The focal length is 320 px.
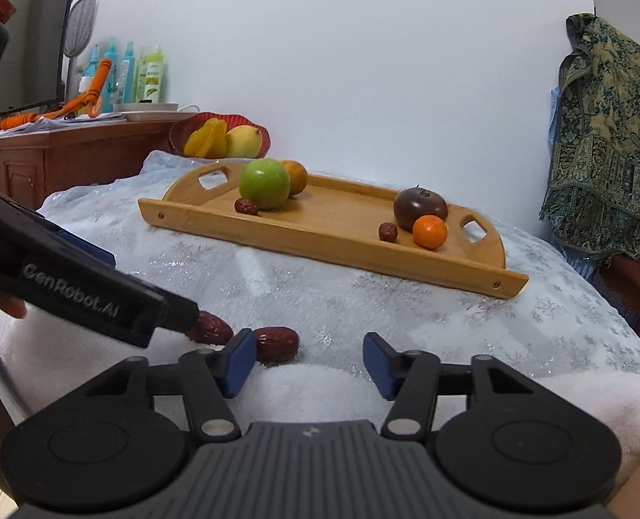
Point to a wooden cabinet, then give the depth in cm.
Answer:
(59, 162), 37.2 cm

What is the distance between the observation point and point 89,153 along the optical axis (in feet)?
1.403

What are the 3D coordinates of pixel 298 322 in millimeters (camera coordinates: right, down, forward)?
(-14, 42, 209)

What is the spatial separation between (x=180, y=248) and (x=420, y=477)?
0.871 ft

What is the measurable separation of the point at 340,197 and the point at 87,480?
446 mm

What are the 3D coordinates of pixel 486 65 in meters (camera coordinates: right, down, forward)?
(0.418, -0.484, 0.610)

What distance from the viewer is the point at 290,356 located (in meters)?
0.159

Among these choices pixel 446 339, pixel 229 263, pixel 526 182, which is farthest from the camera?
pixel 526 182

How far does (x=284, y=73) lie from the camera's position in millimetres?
737

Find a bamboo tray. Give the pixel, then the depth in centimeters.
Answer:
(325,248), 27.1 centimeters

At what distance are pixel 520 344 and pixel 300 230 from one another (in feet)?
0.673

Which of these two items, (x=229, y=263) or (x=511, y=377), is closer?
(x=511, y=377)

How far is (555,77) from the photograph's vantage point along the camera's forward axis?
0.560 metres

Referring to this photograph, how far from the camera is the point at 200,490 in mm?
38

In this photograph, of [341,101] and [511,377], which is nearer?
[511,377]

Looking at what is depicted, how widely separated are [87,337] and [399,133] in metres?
0.763

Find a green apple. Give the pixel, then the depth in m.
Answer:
(265, 184), 0.328 m

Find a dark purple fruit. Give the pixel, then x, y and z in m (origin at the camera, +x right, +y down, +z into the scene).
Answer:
(420,209), at (0.111, -0.055, 0.339)

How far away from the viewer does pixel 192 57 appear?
763 millimetres

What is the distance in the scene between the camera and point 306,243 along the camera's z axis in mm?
271

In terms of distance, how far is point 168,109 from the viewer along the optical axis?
0.625 metres
